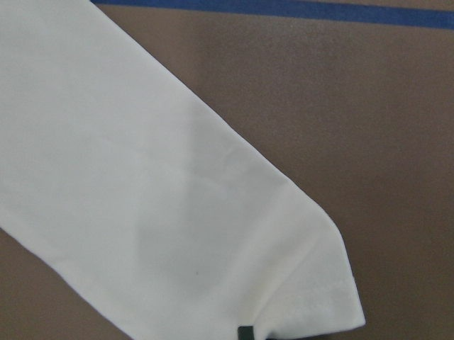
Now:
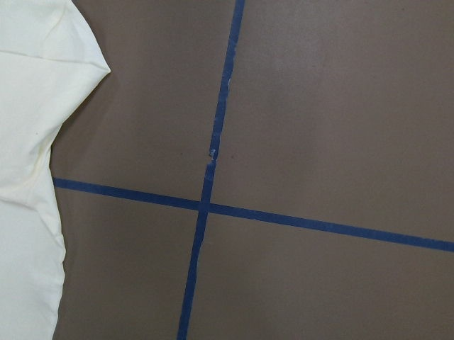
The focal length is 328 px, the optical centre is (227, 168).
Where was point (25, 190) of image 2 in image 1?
out of view
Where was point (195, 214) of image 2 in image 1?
out of view
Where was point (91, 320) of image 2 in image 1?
out of view
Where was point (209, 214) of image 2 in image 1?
out of view
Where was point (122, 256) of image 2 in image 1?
out of view
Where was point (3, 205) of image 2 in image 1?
out of view
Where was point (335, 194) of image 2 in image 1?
out of view
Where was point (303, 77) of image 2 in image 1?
out of view
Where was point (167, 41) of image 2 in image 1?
out of view
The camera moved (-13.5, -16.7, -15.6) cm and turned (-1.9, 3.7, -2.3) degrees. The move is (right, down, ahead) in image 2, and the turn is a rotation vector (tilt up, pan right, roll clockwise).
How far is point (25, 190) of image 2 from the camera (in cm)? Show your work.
Same point in image 1: out of view, so can't triangulate
Depth by eye ~ 35.0 cm
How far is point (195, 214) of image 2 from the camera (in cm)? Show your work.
Same point in image 1: out of view, so can't triangulate
Depth by eye ~ 34.8 cm
